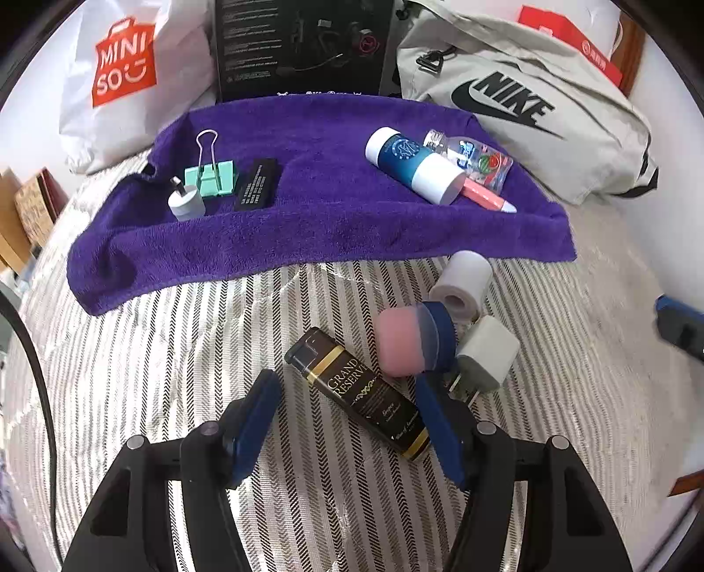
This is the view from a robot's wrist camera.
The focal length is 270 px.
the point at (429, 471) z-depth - 4.2 inches
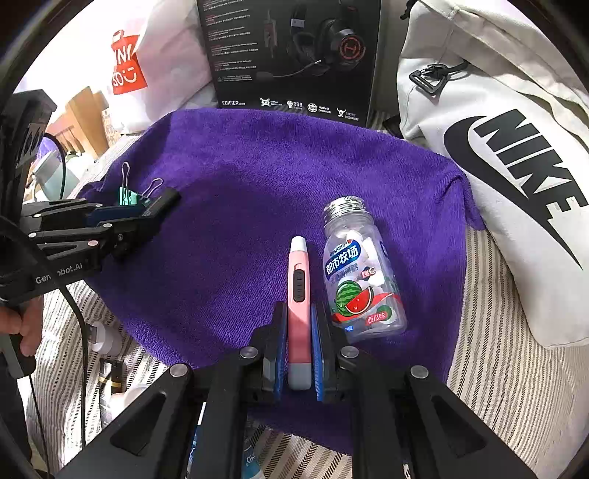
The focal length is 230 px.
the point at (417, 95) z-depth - 5.9 inches
